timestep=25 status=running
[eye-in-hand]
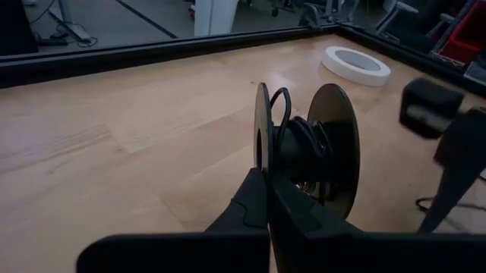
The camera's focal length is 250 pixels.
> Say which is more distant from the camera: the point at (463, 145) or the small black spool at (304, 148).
point at (463, 145)
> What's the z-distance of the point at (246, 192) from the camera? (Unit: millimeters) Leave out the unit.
81
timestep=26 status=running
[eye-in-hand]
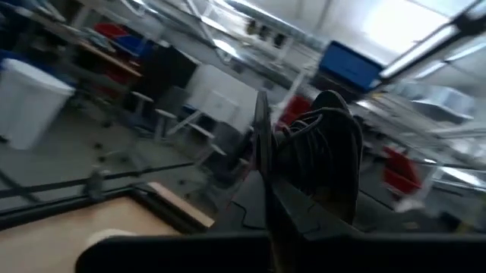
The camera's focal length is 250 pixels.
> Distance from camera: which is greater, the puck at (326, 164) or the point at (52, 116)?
point at (52, 116)
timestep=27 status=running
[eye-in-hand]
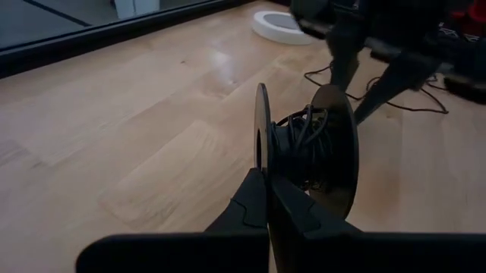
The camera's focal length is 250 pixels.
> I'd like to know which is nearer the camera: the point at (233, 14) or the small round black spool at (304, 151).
small round black spool at (304, 151)
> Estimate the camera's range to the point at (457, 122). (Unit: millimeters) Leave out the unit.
289
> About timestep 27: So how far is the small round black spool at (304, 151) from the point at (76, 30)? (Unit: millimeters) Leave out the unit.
300
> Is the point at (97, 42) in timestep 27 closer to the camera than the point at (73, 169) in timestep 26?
yes
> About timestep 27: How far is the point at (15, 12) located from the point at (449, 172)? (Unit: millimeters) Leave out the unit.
3116
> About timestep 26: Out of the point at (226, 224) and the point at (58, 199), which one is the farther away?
point at (58, 199)
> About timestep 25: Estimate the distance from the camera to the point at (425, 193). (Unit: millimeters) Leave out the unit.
223
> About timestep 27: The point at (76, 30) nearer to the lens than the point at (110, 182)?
no
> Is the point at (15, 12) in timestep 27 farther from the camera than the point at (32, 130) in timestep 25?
yes
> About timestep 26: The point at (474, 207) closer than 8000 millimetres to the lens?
yes
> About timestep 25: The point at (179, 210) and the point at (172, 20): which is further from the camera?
point at (172, 20)
